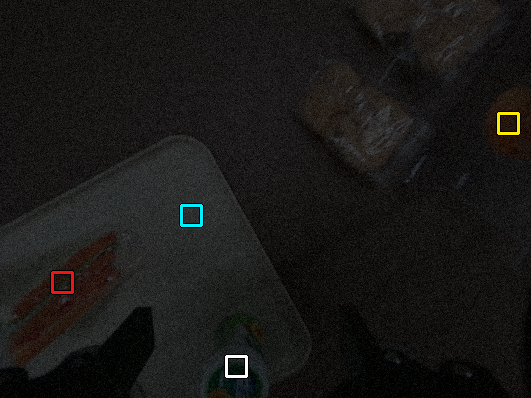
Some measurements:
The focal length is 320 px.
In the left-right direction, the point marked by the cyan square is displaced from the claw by 6.9 cm left.
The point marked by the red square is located 18.7 cm from the end effector's fingertips.
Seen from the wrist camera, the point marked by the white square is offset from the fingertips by 1.6 cm left.
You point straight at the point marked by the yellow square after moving 16.9 cm right and 9.6 cm up.
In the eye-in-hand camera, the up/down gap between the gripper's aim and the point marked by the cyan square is 1.5 cm up.
